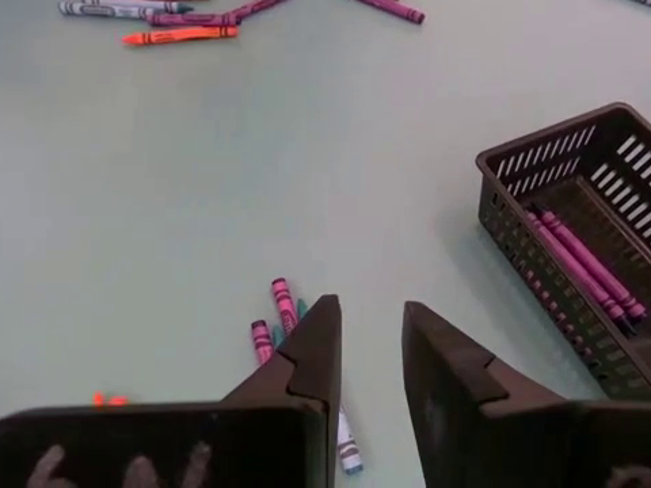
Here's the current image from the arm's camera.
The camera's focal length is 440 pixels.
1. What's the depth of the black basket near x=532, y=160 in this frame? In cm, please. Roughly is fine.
approx. 25cm
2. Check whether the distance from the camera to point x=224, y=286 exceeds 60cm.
nope
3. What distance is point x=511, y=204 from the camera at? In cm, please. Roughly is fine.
approx. 22cm
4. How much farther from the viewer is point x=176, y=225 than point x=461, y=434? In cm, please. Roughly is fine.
approx. 20cm
